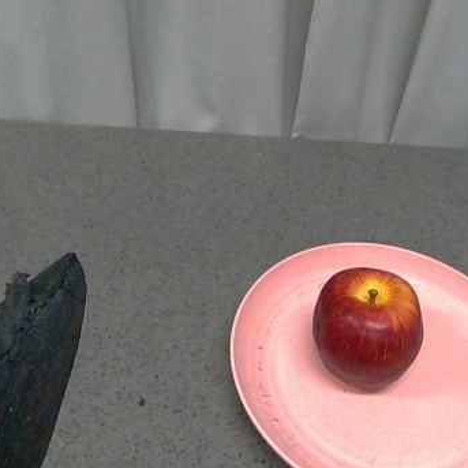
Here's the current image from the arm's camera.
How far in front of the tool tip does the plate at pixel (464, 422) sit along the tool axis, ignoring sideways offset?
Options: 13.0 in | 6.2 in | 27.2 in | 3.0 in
6.2 in

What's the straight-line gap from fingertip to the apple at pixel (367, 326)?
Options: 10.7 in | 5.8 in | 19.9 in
10.7 in

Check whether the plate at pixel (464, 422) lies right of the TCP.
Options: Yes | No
Yes

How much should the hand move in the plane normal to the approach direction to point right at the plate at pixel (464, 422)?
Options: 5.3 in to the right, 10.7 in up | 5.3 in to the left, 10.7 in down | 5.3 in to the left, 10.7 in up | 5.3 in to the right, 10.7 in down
5.3 in to the right, 10.7 in down

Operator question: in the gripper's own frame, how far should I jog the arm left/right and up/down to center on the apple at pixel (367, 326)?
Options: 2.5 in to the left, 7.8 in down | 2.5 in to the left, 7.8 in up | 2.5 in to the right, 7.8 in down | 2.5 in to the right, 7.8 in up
2.5 in to the right, 7.8 in down

